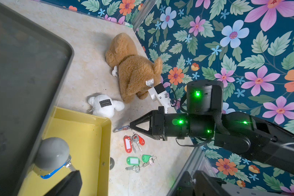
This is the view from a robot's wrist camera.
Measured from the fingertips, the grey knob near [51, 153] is 3.2 in away.
